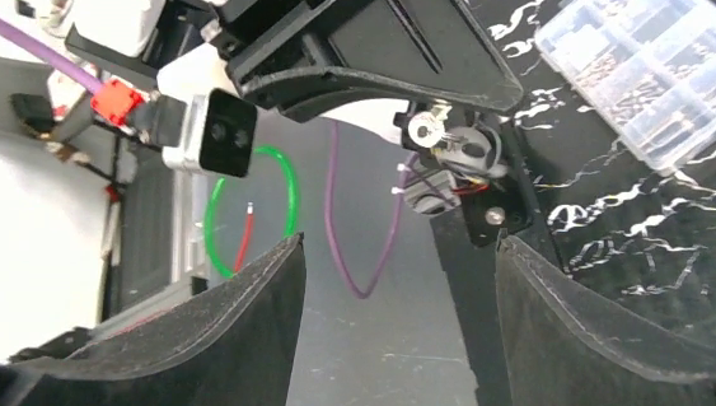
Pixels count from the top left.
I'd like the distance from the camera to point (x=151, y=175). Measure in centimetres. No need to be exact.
roughly 258 cm

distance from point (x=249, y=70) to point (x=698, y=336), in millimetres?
roughly 406 mm

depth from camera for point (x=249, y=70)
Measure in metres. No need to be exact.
roughly 0.24 m

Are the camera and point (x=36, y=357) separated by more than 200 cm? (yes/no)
no

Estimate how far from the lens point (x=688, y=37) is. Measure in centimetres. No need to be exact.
roughly 46 cm

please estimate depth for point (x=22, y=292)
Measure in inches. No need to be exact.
roughly 89 in

